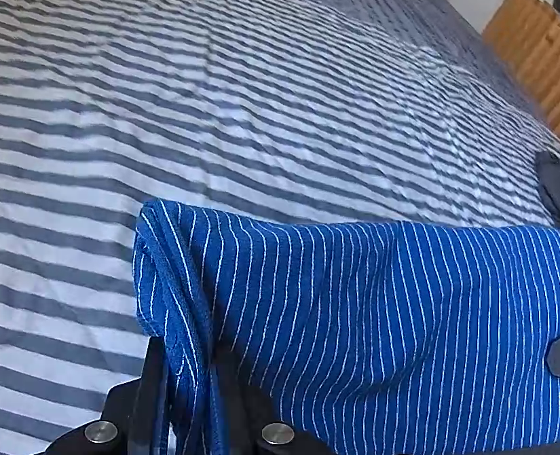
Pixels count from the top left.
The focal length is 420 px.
Prompt: If I'm looking through this camera, how far away is the spot at pixel [326, 241]? Use a full sentence.
Response: Looking through the camera, the spot at pixel [326, 241] is about 6.0 in away.

Prompt: If I'm looking through this camera, how far away is the spot at pixel [218, 348]? Use a full sentence.
Response: Looking through the camera, the spot at pixel [218, 348] is about 4.4 in away.

Prompt: If I'm looking through this camera, how far away is the spot at pixel [27, 281]? Use a full sentence.
Response: Looking through the camera, the spot at pixel [27, 281] is about 7.4 in away.

Prompt: If I'm looking through this camera, how far away is the spot at pixel [492, 37]? Use a full sentence.
Response: Looking through the camera, the spot at pixel [492, 37] is about 50.9 in away.

